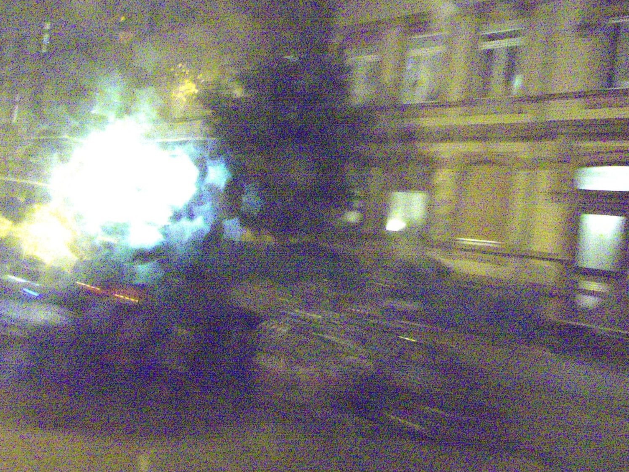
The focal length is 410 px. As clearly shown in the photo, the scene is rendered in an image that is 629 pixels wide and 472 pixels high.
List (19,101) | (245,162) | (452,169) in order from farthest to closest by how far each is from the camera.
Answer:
1. (19,101)
2. (452,169)
3. (245,162)

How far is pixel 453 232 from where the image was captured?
11.0 metres

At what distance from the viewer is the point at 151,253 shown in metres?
3.48

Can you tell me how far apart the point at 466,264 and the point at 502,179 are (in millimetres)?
2254

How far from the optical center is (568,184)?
9808mm

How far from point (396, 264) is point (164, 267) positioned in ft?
18.6

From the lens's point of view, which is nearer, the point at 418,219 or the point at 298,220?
the point at 298,220

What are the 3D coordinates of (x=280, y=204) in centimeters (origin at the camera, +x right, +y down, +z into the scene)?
(-85, -75, 1026)

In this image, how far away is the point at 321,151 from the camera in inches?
358

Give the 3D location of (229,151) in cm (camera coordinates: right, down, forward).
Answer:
(-197, -187, 950)

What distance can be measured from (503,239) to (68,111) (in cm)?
2073

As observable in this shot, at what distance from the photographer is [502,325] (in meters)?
6.93

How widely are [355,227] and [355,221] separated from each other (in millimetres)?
136

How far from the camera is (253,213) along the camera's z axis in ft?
31.9

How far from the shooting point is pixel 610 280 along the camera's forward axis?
31.3 ft

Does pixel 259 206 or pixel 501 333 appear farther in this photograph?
pixel 259 206

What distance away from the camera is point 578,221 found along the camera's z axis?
9907 mm

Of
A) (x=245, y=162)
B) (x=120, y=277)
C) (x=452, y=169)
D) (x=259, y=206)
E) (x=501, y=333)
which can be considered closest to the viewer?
(x=120, y=277)

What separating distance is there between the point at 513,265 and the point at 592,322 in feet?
6.71

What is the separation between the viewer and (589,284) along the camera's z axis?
9.72 m

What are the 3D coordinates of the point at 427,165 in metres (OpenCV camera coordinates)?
(3.14, -1.89, 11.66)

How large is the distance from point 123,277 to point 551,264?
31.8ft

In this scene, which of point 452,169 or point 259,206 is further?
point 452,169
